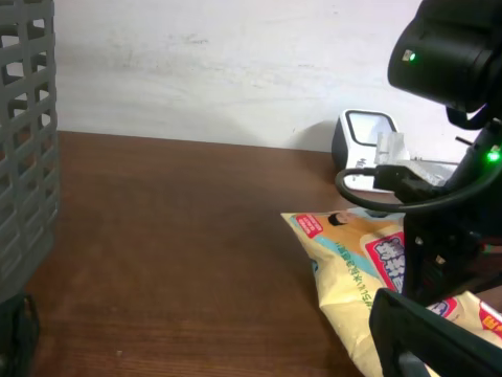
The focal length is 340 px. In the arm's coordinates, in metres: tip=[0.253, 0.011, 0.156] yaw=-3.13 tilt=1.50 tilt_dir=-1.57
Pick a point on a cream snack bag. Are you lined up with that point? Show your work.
Cream snack bag: at (350, 239)
Going straight down, the gripper lands: below the image
Offset right in the image ≈ 0.144 m
Offset up in the image ≈ 0.186 m
Image right, in the arm's axes = (cos(yaw), sin(yaw)) = (cos(-3.13), sin(-3.13)) = (-1.000, -0.012)
Image up, in the arm's axes = (-sin(yaw), cos(yaw)) = (0.012, -1.000)
Move = offset right × image right + offset up × image up = 0.144 × (-1.000, -0.012) + 0.186 × (0.012, -1.000) = (-0.142, -0.188) m
Goal = tip + move = (0.253, 0.011) + (-0.142, -0.188) = (0.111, -0.177) m
Length of the move = √((-0.142)² + (-0.188)²) = 0.236 m
Lined up (within 0.02 m)? 0.236 ≥ 0.02, so no
